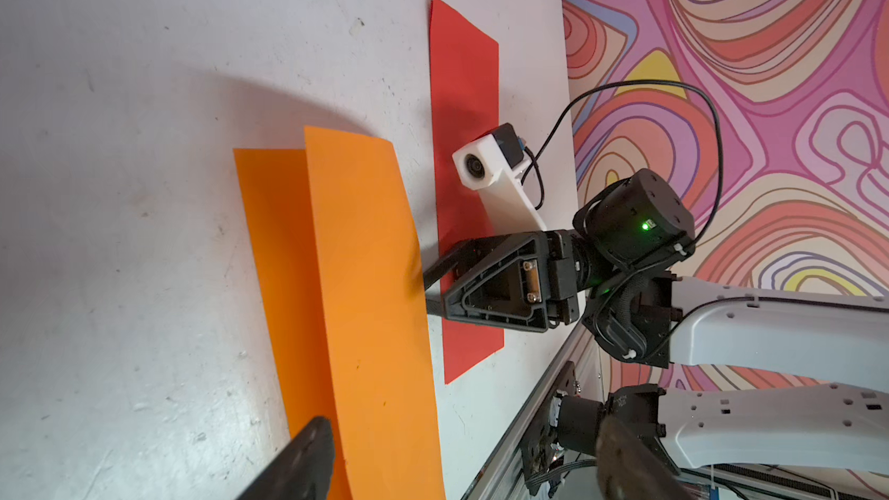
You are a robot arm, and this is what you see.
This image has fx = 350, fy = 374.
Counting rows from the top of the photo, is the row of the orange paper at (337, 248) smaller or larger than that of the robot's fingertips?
smaller
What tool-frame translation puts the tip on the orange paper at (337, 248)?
left: 2.3 inches, up: 0.3 inches, forward: 3.3 inches
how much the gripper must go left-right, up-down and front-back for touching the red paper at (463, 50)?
right: 0.2 inches, up: 3.3 inches, forward: 11.9 inches
